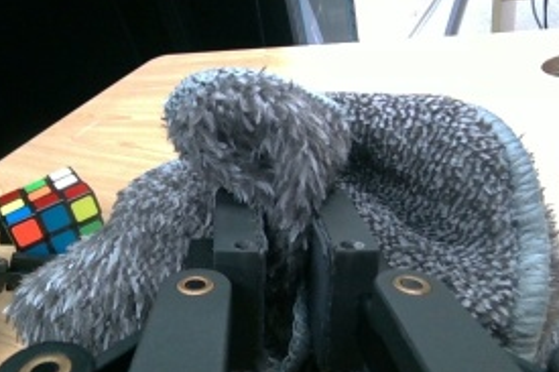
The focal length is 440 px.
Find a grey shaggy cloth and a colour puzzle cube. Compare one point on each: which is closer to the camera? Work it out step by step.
Grey shaggy cloth: at (429, 163), depth ≈ 10.2 cm
Colour puzzle cube: at (49, 210), depth ≈ 27.7 cm
Comparison: 10.2 < 27.7
Answer: grey shaggy cloth
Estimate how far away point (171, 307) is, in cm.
6.4
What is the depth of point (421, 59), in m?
0.442
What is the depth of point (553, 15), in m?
1.299
